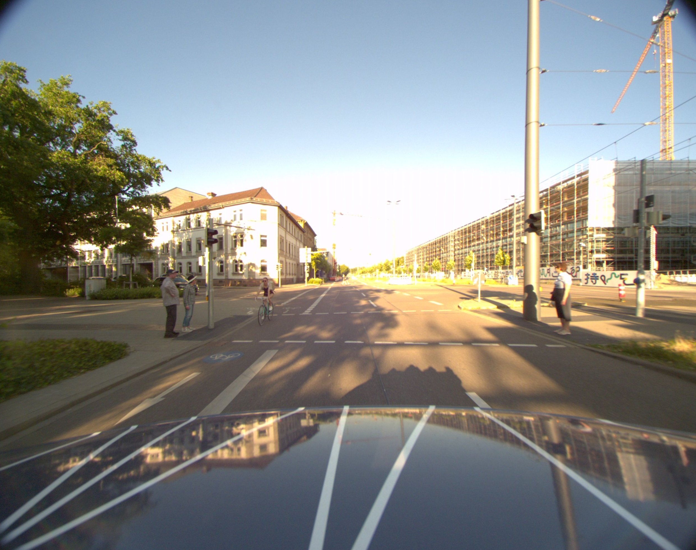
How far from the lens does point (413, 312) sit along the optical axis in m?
11.0

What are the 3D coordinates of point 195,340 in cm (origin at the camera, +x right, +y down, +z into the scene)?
(-422, 181, 697)

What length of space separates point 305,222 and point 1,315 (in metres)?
53.3

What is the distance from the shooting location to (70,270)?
60503mm

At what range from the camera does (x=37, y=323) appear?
864 centimetres

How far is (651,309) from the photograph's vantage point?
995 cm

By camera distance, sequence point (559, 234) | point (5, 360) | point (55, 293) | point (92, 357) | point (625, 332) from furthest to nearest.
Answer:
1. point (559, 234)
2. point (55, 293)
3. point (625, 332)
4. point (92, 357)
5. point (5, 360)

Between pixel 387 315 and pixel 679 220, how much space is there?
6800cm

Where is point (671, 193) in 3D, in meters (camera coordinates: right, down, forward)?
(56.98, -14.35, 45.29)

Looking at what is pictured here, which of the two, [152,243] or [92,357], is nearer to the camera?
[92,357]

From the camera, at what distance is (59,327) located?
8.13m

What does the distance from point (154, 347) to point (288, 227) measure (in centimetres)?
4047

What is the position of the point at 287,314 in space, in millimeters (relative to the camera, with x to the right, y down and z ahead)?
(-2736, 1787, 11354)

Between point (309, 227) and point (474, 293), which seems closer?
point (474, 293)

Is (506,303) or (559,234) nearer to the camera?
(506,303)

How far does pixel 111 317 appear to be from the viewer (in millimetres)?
10040

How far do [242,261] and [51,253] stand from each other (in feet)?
59.9

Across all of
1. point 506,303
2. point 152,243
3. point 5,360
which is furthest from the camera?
point 152,243

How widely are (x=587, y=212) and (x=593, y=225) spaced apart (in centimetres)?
402

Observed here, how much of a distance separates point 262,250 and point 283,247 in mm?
4806

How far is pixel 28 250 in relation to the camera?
2236 centimetres

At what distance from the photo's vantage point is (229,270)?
124 ft

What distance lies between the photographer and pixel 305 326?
853 centimetres
